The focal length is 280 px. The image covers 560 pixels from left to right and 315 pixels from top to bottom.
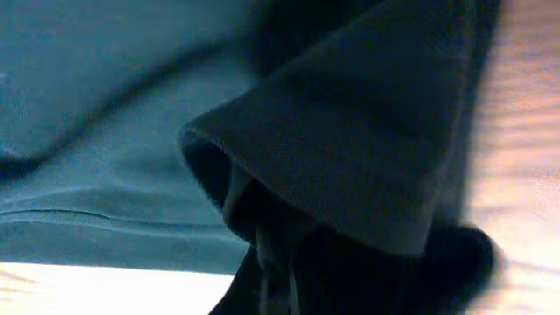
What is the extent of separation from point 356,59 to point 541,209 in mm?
118

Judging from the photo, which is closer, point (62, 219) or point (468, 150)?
point (468, 150)

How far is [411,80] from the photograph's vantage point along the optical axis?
9.5 cm

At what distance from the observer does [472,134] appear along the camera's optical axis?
0.117m

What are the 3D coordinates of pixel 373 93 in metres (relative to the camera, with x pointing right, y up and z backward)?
(0.032, 0.021, -0.095)

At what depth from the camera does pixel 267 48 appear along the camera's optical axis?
0.334 feet

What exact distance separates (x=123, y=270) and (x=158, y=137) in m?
0.130

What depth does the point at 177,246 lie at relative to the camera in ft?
0.569

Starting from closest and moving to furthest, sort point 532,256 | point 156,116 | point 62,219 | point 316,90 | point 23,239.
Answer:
point 316,90
point 156,116
point 532,256
point 62,219
point 23,239

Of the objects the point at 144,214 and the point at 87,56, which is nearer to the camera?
the point at 87,56

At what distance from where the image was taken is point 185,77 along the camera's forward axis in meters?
0.109

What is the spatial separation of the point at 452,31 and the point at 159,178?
134 millimetres

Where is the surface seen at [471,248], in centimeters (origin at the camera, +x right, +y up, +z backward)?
(10.0, -4.7, -14.5)

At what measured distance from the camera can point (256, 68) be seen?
4.19 inches

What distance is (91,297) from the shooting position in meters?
0.225

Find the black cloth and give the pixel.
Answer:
(351, 150)

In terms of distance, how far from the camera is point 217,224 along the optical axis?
15.8 centimetres

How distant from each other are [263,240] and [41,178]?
12.3cm
